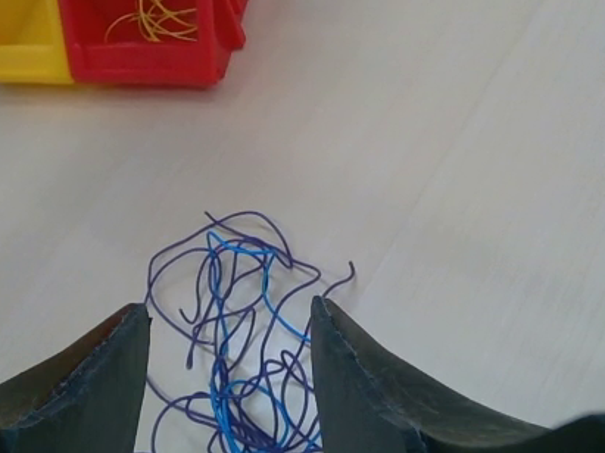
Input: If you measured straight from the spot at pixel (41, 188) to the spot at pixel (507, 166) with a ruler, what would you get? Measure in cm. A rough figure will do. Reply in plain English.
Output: Around 32cm, point to point.
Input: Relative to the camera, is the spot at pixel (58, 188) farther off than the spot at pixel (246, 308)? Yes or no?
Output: yes
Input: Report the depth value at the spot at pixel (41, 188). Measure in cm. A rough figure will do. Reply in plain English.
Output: It's about 42cm away.
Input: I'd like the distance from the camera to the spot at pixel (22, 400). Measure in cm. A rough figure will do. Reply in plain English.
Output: Its depth is about 8cm.
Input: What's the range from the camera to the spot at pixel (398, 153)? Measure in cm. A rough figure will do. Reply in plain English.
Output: About 37cm from the camera.
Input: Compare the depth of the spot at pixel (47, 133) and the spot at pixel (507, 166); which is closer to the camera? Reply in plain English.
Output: That would be the spot at pixel (507, 166).
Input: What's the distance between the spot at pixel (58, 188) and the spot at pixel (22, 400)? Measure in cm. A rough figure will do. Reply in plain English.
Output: Around 37cm.
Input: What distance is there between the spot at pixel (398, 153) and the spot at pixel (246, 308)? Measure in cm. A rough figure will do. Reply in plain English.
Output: Close to 14cm.
